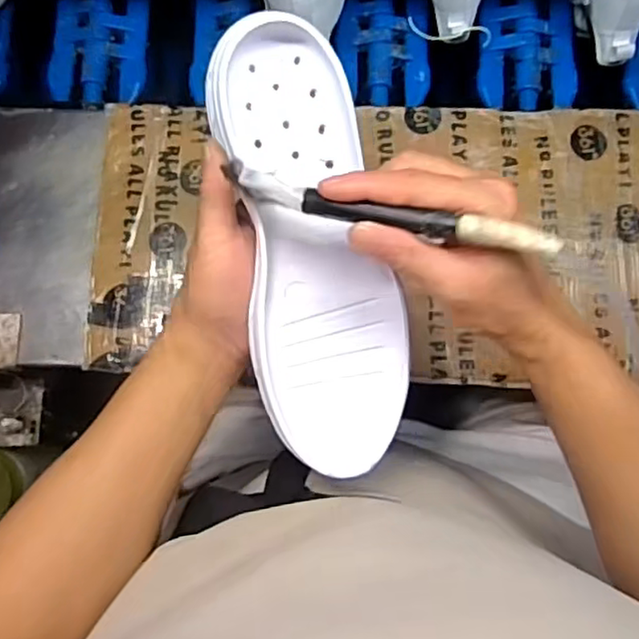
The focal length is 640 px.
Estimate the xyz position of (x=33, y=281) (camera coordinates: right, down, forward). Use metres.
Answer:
(-0.251, -0.033, 0.566)

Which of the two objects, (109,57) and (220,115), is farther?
(109,57)

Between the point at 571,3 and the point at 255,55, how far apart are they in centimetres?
40.9

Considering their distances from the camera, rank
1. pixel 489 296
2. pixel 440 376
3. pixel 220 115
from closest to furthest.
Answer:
pixel 489 296 → pixel 220 115 → pixel 440 376

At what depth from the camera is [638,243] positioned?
557 mm

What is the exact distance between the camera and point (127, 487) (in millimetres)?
388

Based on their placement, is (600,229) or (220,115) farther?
(600,229)

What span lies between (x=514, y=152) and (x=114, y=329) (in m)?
0.386

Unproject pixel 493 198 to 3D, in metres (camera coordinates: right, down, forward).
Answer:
(0.087, -0.061, 0.322)

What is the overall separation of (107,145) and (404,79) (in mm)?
289

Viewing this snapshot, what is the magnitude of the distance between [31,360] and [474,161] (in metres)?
0.424

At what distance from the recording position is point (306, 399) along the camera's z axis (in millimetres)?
397

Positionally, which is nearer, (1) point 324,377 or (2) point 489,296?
(2) point 489,296

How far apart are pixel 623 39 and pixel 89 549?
0.594 m

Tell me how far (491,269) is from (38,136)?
18.01 inches

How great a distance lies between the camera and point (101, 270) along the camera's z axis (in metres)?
0.567

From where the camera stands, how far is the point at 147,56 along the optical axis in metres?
0.647

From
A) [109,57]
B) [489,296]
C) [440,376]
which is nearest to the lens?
[489,296]

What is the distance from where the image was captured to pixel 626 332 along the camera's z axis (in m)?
0.546

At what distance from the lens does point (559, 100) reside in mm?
623

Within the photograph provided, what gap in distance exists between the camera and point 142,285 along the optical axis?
1.862 feet

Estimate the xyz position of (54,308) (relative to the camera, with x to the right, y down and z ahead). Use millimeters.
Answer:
(-232, -10, 563)

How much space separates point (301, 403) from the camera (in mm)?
396
